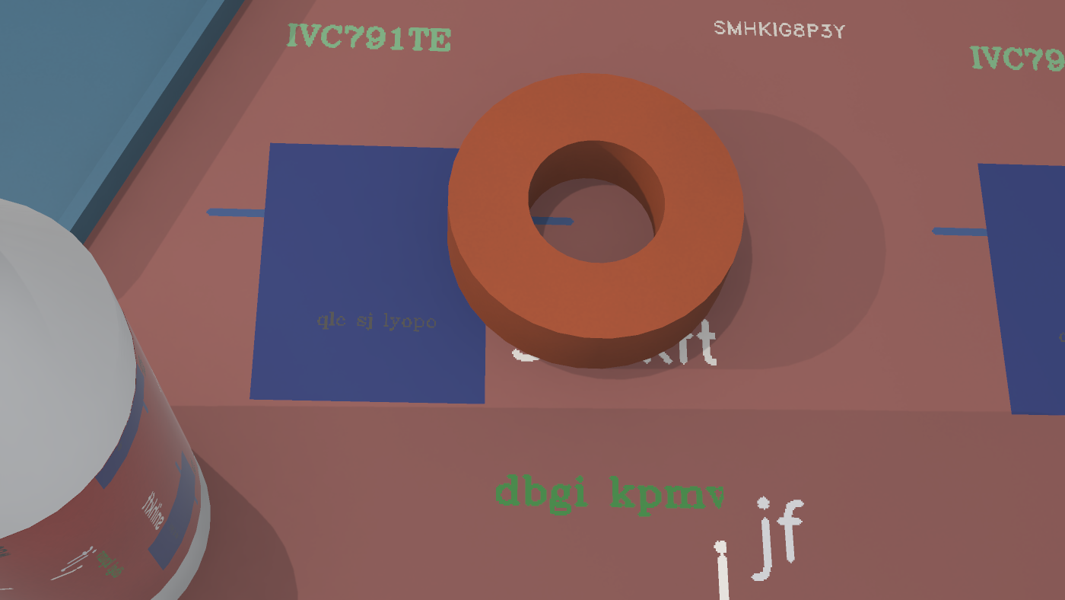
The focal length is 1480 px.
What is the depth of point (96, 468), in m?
0.24
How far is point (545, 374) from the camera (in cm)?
34.7
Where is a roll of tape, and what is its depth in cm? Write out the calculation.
Position in the image: (621, 153)
Opposite edges: (447, 220), (743, 220)
Span in pixels = 743 − 447 = 296 px
Real span ≈ 6.9 cm
Distance = focal length × real span ÷ span in pixels = 1480 × 6.9 ÷ 296 = 34.5 cm
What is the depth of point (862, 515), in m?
0.34
